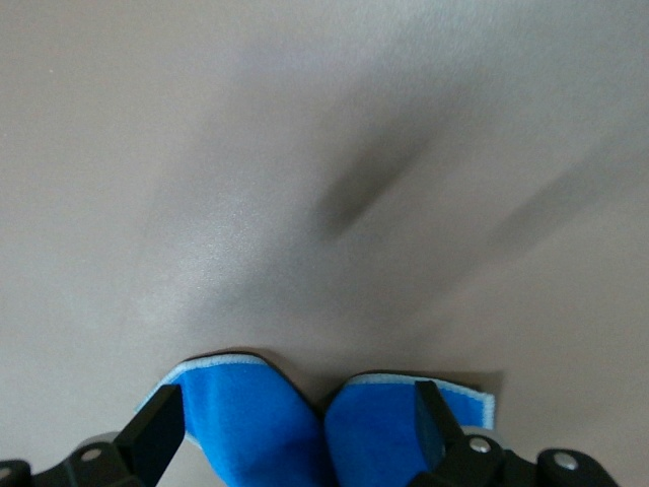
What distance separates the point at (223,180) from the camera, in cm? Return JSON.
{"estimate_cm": 19.8}

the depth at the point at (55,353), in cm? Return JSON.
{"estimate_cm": 28.1}

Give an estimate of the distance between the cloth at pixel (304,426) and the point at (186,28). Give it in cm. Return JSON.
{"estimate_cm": 22.3}

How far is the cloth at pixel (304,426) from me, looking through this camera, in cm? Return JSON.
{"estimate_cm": 24.1}

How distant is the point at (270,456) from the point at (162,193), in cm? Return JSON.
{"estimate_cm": 15.8}

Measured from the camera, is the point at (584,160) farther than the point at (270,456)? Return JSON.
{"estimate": false}

